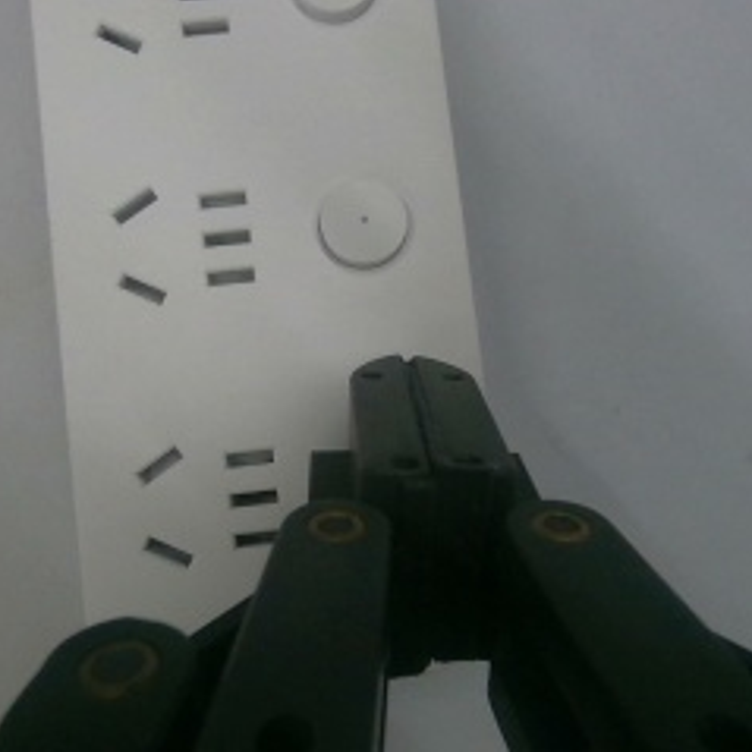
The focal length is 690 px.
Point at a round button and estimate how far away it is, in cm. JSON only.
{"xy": [366, 212], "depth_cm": 10.8}
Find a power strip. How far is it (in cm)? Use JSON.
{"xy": [262, 262], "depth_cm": 10.9}
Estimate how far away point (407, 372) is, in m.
0.10
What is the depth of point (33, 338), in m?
0.14
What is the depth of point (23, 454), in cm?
13.7
